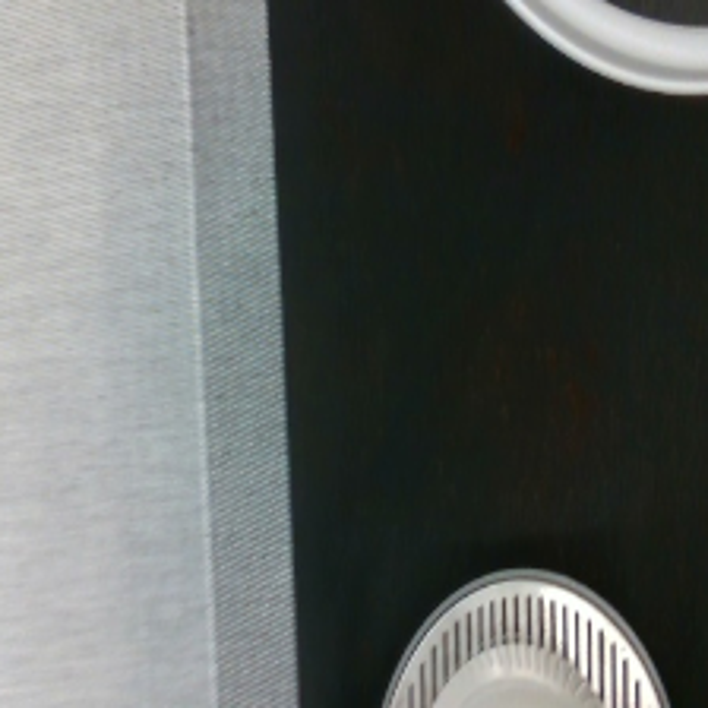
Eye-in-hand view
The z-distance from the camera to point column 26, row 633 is 40.0 centimeters.
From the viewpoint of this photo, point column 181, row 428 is 39.9 centimeters away.
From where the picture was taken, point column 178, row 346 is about 39.8 centimeters away.
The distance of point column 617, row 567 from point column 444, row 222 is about 14.6 centimeters.
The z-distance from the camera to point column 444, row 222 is 39.7 centimeters.
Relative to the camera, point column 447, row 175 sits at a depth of 39.6 centimeters.
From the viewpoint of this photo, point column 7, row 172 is 39.7 centimeters away.
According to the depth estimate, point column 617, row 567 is 39.7 centimeters from the camera.
